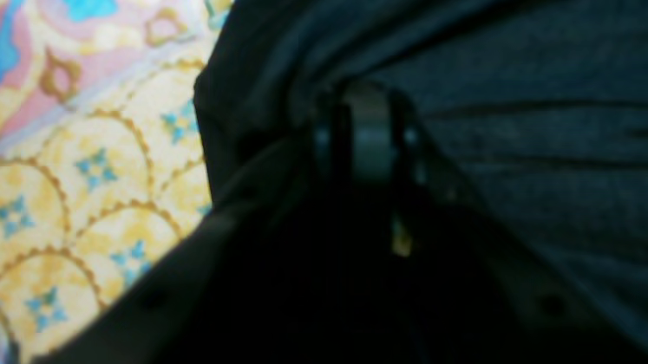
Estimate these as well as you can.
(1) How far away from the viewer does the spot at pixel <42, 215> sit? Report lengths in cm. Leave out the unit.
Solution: 14.1
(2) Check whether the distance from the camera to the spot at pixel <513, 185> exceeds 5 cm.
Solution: yes
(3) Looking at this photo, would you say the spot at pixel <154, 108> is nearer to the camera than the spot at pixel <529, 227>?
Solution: no
